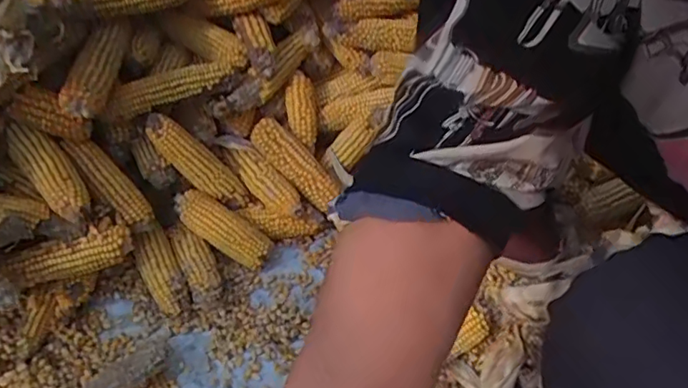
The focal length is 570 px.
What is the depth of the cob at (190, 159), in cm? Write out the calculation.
Endpoints: (147, 117), (245, 205)
Actual size ≈ 18.1 cm
Apparent size = √((245 - 147)² + (205 - 117)²) = 132 px
Distance = focal length × actual size / apparent size = 570 × 18.1 / 132 = 78.2 cm
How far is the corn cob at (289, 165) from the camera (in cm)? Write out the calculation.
Endpoints: (255, 124), (332, 199)
Actual size ≈ 15.5 cm
Apparent size = √((332 - 255)² + (199 - 124)²) = 107 px
Distance = focal length × actual size / apparent size = 570 × 15.5 / 107 = 82.6 cm
